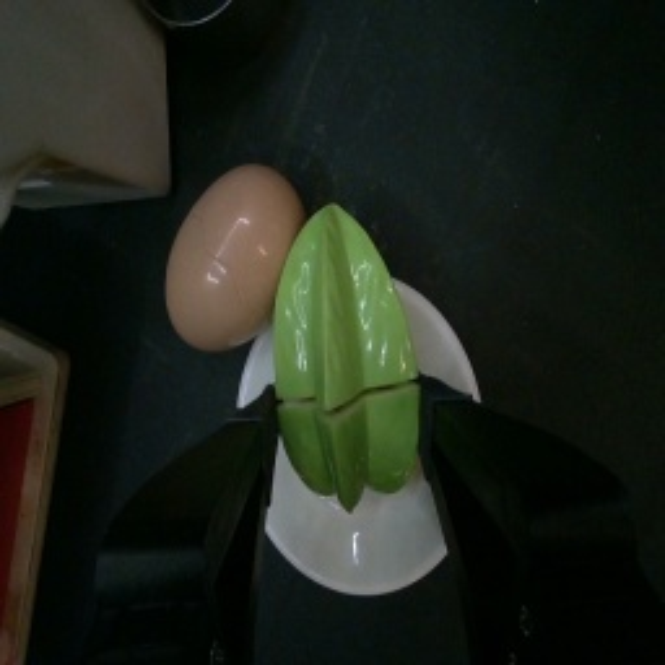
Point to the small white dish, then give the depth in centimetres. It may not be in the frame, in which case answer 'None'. <362, 546>, 17.9 centimeters
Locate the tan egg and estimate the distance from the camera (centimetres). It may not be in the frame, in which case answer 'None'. <235, 255>, 14.5 centimeters
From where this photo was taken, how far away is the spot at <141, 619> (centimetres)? 6.8
